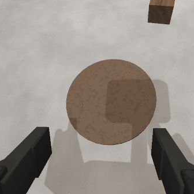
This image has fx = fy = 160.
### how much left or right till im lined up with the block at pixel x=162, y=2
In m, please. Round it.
right by 0.07 m

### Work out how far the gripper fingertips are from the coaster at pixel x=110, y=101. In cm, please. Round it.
6 cm

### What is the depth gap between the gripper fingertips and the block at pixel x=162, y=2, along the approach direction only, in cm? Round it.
12 cm

